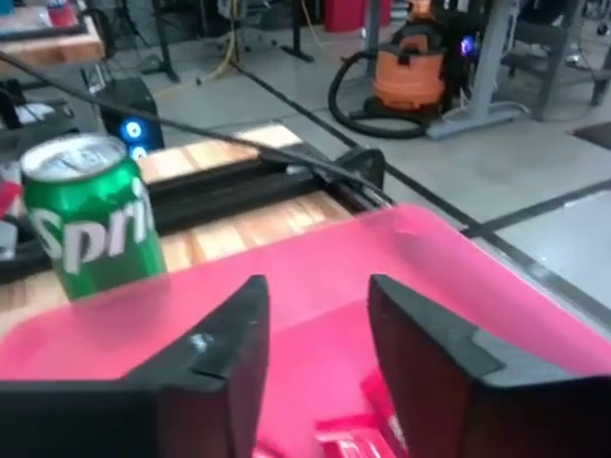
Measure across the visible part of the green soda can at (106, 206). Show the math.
Physical size ≈ 6.1 cm
Opposite edges: (35, 229), (146, 194)
Apparent size = √((146 − 35)² + (229 − 194)²) = 116 px
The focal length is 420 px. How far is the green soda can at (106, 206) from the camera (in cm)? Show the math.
Depth = focal length × physical size ÷ apparent size = 420 × 6.1 ÷ 116 = 22.1 cm
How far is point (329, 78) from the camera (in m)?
3.56
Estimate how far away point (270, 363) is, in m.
0.26
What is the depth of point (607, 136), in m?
2.43
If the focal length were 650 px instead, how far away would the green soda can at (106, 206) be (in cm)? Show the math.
Depth = focal length × physical size ÷ apparent size = 650 × 6.1 ÷ 116 = 34.2 cm
